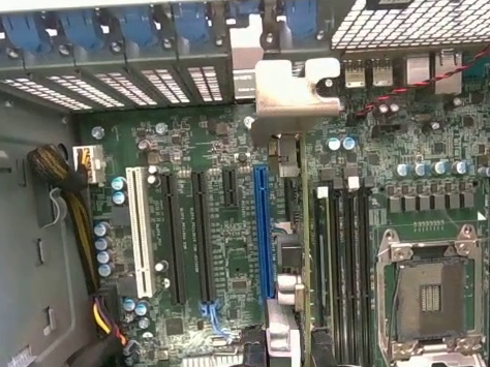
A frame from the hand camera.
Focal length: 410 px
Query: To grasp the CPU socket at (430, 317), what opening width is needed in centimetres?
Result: 7.7
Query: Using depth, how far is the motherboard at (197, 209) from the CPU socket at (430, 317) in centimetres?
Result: 18.1
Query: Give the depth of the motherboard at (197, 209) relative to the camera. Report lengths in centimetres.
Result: 26.8
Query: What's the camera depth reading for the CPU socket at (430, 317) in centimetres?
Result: 28.9
